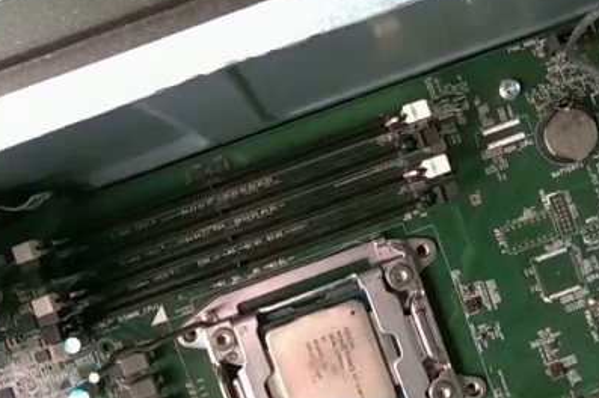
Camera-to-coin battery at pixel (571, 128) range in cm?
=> approx. 22.2 centimeters
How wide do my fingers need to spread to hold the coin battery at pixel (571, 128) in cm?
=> approx. 2.1 centimeters
